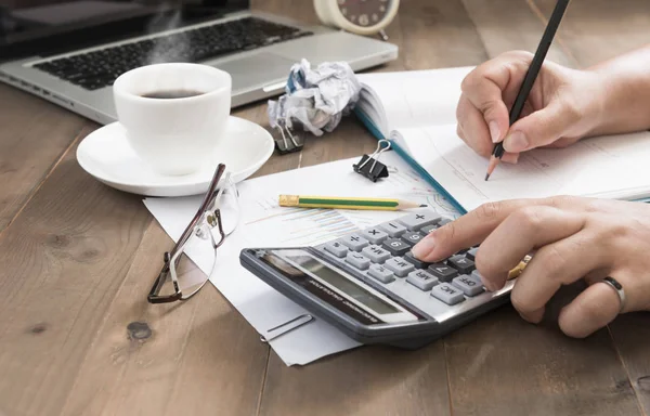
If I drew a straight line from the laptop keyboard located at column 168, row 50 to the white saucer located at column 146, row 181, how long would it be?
32 cm
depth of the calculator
71 cm
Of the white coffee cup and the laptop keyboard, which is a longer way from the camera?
the laptop keyboard
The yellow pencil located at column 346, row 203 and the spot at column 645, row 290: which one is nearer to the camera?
the spot at column 645, row 290
